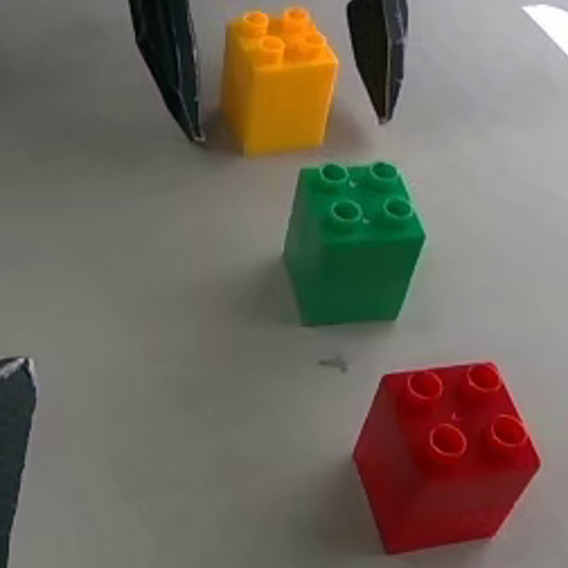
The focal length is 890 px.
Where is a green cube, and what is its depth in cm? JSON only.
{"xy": [357, 233], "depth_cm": 23.3}
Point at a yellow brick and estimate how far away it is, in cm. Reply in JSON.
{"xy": [282, 64], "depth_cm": 28.0}
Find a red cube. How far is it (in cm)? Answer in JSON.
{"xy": [447, 458], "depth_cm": 18.5}
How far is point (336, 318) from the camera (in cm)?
25.6
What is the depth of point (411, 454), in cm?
19.0
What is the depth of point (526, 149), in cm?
32.5
